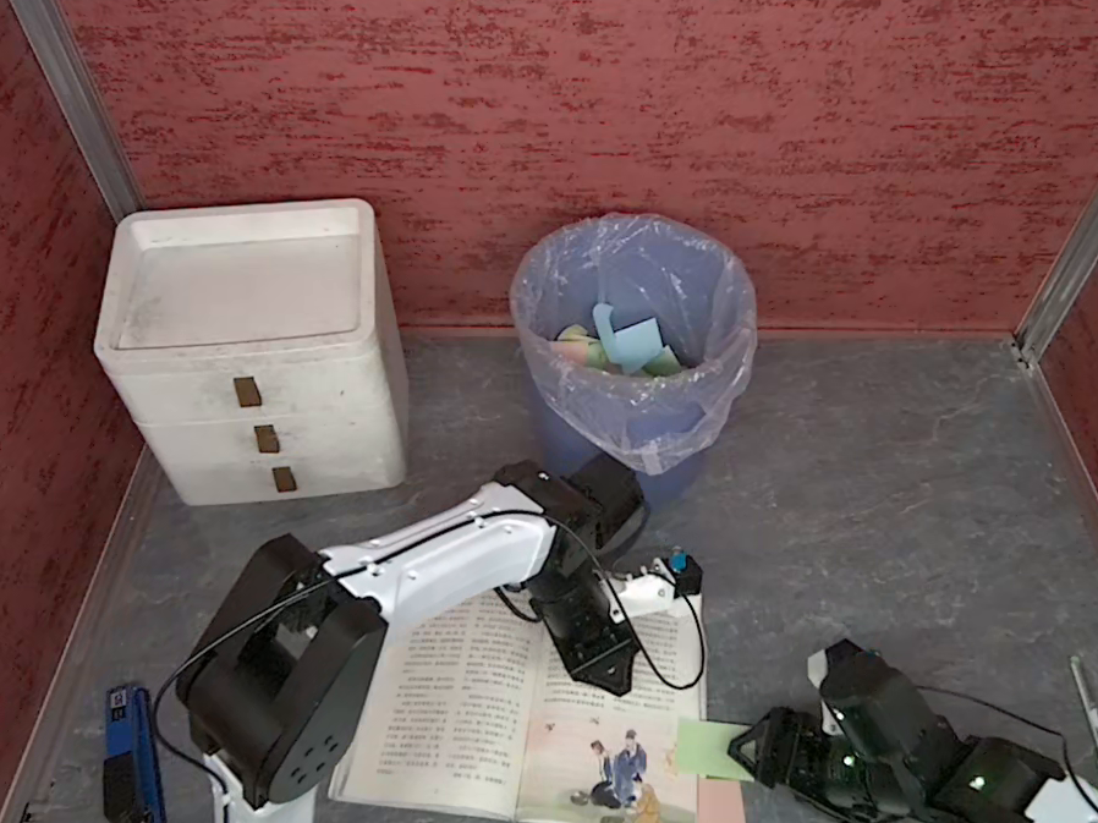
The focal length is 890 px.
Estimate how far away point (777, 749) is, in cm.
75.8
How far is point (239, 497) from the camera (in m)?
1.033
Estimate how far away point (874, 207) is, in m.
1.110
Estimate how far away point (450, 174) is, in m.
1.065
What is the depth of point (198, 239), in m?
0.973
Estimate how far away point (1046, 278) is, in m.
1.194
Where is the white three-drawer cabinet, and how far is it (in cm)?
(258, 344), 87.9 cm
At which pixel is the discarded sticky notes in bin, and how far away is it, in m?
(633, 345), 1.031 m
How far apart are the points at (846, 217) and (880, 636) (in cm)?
51.1
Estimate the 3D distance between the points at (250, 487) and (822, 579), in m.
0.662
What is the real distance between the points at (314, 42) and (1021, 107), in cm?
78.6
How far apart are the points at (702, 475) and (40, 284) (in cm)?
76.5
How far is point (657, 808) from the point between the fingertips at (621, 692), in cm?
10.8
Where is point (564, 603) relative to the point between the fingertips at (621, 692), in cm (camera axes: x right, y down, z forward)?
-5.4, -10.5, -9.5
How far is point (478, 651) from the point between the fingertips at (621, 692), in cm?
15.5
